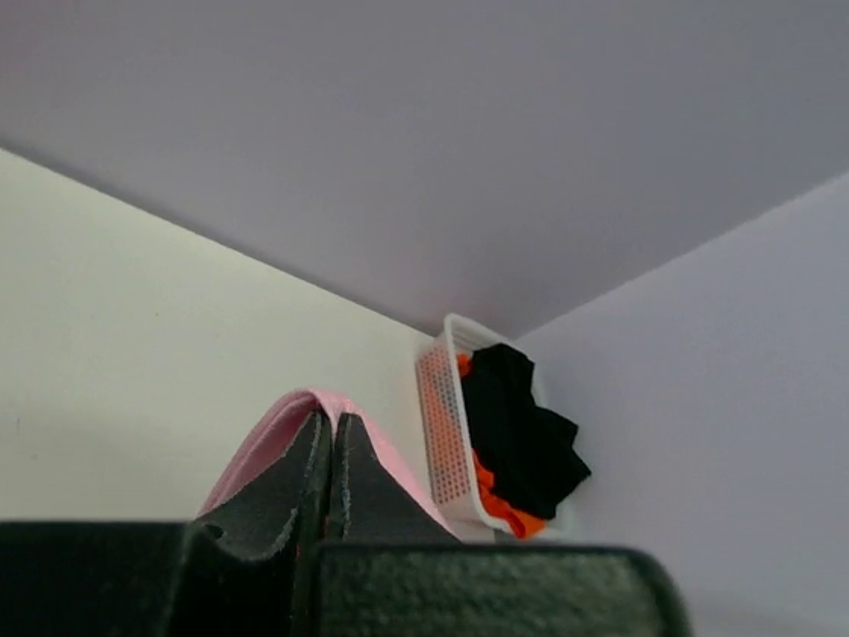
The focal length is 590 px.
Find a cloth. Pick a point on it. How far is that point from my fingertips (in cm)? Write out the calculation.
Where the fingertips would meet: at (338, 425), depth ≈ 14.9 cm
Cloth: at (521, 441), depth ≈ 98.0 cm
Ahead = object depth - fingertip depth = 98.0 - 14.9 = 83.1 cm
Right of the fingertips ≈ 26.9 cm
Down from the fingertips ≈ 12.5 cm
Total distance = √(ahead² + right² + down²) = √(83.1² + 26.9² + 12.5²) = 88.2 cm
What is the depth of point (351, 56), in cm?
59.5
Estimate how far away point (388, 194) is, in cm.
77.7
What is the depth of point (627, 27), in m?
0.588
